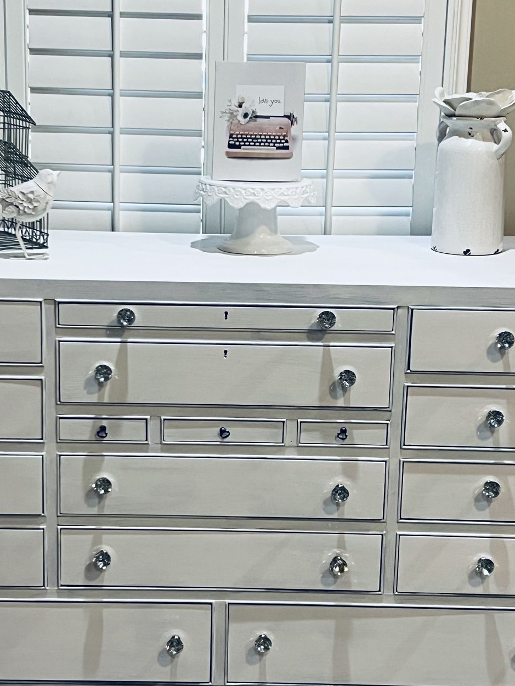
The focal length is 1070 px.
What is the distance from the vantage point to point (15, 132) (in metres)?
2.33

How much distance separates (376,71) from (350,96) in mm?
78

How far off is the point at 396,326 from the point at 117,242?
0.66 meters

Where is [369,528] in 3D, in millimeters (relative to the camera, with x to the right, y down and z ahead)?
(213, 354, 2045)

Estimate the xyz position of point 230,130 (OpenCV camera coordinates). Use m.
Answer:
(-0.05, -0.43, 2.16)

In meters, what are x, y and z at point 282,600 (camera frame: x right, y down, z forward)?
(0.05, 0.50, 2.06)

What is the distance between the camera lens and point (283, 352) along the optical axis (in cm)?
196

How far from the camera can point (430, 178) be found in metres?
2.42

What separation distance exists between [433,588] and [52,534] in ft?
2.42

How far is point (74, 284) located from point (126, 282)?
0.09 m

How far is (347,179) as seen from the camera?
241 cm

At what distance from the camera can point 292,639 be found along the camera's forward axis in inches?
81.8

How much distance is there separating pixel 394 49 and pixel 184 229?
0.61m

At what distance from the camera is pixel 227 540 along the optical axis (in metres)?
2.03

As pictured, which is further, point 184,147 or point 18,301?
point 184,147

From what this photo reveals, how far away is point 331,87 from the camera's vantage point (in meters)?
2.35

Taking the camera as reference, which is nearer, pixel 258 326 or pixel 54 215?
pixel 258 326

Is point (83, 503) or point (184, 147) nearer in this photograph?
point (83, 503)

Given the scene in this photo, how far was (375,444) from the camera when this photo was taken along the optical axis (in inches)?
79.0

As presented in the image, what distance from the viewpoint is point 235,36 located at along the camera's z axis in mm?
2321

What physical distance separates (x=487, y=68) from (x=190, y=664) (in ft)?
4.67
